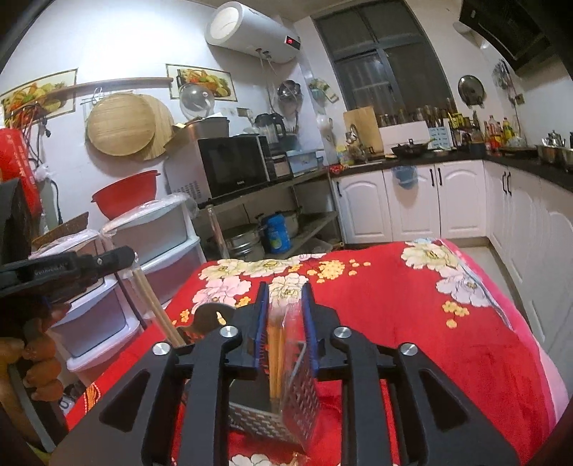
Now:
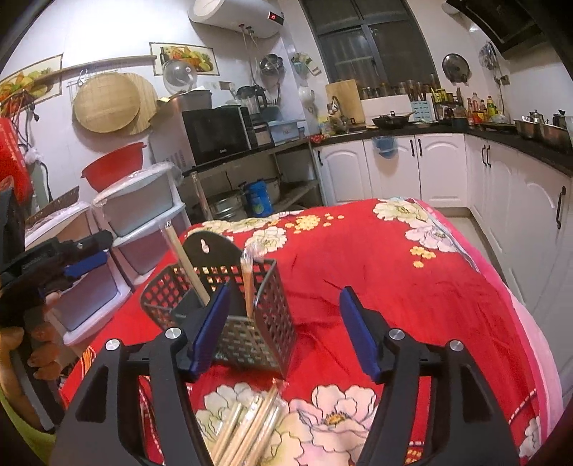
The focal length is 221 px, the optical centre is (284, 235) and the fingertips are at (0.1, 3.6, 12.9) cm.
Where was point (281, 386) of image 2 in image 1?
[302, 460]
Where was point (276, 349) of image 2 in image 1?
[298, 427]
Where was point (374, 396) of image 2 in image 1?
out of view
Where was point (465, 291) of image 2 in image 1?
[498, 354]
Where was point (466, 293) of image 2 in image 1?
[499, 356]
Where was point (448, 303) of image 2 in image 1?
[482, 370]
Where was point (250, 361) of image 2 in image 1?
[269, 435]
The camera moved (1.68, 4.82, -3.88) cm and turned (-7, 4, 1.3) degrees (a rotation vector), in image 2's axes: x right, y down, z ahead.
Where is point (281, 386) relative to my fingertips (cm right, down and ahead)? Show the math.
Match in image 1: (302, 460)
Lens distortion: too large to triangulate
Estimated depth ≈ 20.6 cm
Right of the camera ≈ -0.3 cm
Down from the camera ≈ 17.0 cm
From the fingertips = (right, down, depth) - fingertips = (-0.3, 17.0, 20.6) - (0.1, 3.6, 12.9) = (-0.4, 13.4, 7.7) cm
Between the fingers? no
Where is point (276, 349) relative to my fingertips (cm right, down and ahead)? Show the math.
Match in image 1: (298, 427)
Lens distortion: too large to triangulate
Estimated depth ≈ 20.5 cm
Right of the camera ≈ -0.8 cm
Down from the camera ≈ 11.6 cm
From the fingertips = (right, down, depth) - fingertips = (-0.8, 11.6, 20.5) - (0.1, 3.6, 12.9) = (-0.9, 8.0, 7.6) cm
Between the fingers? no
